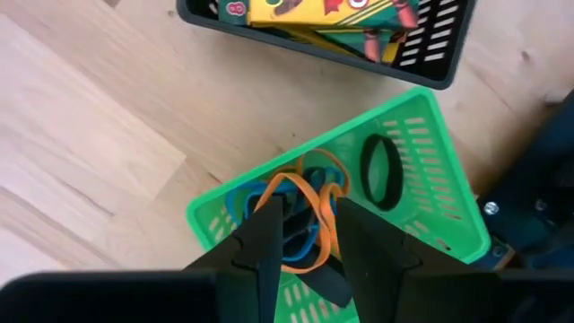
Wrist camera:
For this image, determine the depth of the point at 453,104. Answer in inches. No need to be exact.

9 in.

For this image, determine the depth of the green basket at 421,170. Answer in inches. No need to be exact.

8 in.

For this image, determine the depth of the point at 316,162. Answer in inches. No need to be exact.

8 in.

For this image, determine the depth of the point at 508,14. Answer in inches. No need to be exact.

9 in.

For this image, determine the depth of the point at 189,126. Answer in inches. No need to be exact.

8 in.

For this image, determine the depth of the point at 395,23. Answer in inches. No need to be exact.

7 in.

